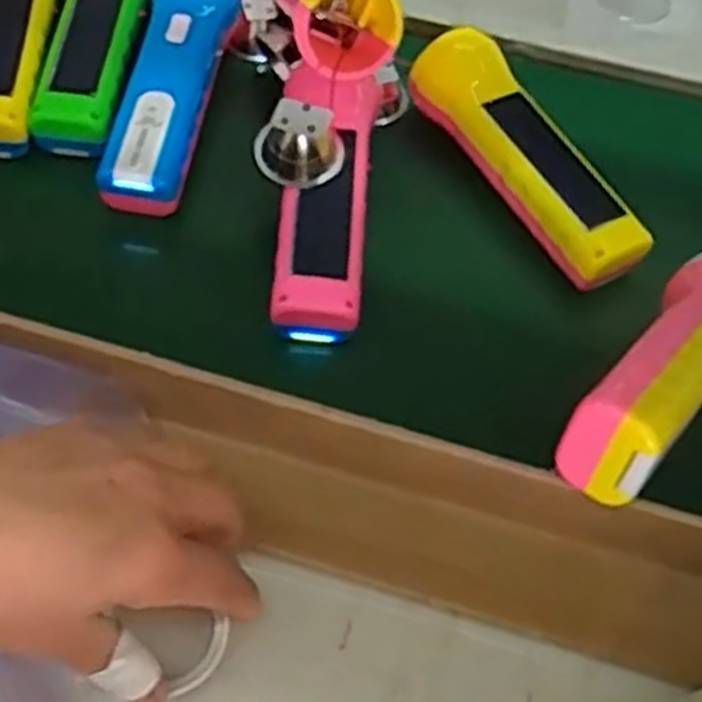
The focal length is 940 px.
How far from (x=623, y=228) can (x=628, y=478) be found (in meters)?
0.17

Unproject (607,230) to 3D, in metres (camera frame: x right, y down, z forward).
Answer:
(0.127, -0.060, 0.480)

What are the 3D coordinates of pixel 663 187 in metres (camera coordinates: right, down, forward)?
(0.178, -0.094, 0.556)

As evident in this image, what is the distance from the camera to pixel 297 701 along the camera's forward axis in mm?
366

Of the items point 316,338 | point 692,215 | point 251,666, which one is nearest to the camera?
point 251,666

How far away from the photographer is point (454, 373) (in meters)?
0.49

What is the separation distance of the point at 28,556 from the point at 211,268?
247 mm

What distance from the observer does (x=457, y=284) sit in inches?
20.11

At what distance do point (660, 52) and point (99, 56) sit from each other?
345 millimetres

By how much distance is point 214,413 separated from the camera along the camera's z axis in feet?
1.35

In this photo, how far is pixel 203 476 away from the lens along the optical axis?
34.7 cm

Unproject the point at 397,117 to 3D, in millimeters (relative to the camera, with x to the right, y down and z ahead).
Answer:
(27, -137, 559)

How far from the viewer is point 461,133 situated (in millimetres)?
516

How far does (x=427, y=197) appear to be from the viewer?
52.7 centimetres

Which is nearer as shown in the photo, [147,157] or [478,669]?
[478,669]

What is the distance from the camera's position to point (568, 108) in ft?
1.88

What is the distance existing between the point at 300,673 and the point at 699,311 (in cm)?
22.4

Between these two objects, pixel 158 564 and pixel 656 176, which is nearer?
pixel 158 564

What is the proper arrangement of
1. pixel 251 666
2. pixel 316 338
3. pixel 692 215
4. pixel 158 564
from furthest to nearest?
pixel 692 215
pixel 316 338
pixel 251 666
pixel 158 564

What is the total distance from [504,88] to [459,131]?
34 mm

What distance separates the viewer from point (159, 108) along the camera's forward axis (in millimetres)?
494

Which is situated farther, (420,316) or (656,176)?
(656,176)

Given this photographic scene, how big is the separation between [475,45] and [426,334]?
0.522 feet
